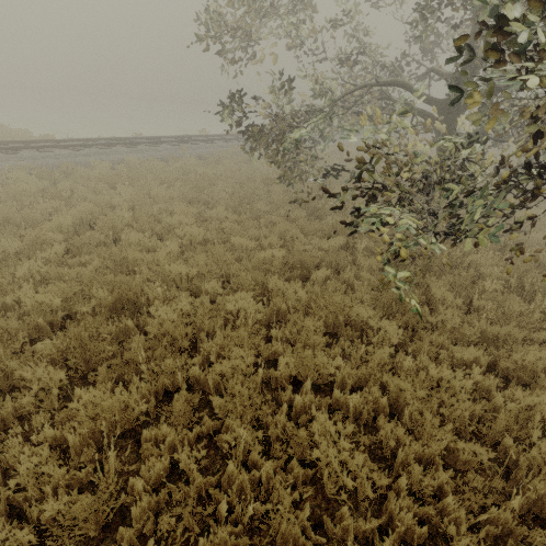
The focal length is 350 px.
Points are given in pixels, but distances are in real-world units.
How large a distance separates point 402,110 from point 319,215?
5598 mm

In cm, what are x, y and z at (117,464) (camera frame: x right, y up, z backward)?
(-168, -209, -377)

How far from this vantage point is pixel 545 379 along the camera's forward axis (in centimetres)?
472

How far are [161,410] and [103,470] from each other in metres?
0.91

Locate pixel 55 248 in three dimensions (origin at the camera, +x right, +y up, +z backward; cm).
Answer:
(-446, 48, -752)

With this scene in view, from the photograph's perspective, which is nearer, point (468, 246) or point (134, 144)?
point (468, 246)

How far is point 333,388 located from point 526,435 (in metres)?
2.37

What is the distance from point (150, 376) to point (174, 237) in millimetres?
4892

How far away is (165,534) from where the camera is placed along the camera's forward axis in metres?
3.13

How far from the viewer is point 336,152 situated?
21.9 metres

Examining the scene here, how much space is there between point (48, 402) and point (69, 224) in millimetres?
5553

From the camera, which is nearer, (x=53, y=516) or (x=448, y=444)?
(x=53, y=516)

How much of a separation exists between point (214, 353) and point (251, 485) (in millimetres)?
1955

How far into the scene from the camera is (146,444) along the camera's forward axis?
3.67 meters

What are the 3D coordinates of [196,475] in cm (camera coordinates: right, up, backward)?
(-77, -207, -349)

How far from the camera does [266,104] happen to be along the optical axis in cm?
955

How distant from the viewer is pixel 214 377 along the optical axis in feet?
15.1

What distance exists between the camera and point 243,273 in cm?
650

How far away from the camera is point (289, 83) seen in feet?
29.9

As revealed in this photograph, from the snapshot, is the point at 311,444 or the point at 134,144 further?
the point at 134,144

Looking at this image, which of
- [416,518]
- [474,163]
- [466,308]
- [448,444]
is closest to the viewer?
[416,518]

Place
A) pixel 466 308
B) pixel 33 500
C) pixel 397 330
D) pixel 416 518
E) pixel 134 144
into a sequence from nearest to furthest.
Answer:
pixel 416 518 → pixel 33 500 → pixel 397 330 → pixel 466 308 → pixel 134 144
